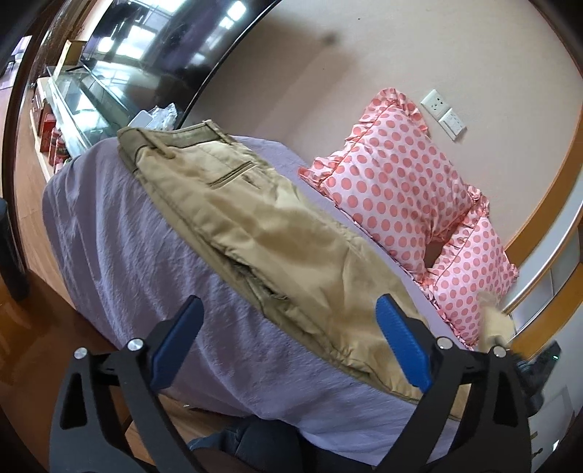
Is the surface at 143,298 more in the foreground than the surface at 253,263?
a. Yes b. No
b
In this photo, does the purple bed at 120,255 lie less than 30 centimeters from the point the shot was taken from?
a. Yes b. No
a
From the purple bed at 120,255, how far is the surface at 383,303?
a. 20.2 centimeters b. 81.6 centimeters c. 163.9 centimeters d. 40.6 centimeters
a
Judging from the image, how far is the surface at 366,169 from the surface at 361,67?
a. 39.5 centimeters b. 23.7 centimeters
a
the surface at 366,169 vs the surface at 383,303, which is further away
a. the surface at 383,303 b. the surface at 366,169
b
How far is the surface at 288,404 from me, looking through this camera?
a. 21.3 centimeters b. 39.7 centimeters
a
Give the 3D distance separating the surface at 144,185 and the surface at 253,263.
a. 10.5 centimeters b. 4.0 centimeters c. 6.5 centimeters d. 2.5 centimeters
a
